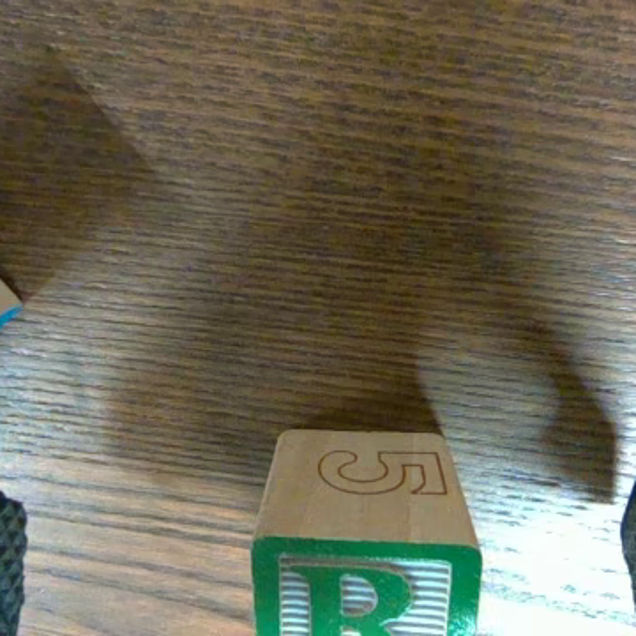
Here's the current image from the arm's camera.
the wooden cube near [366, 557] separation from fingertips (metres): 0.022
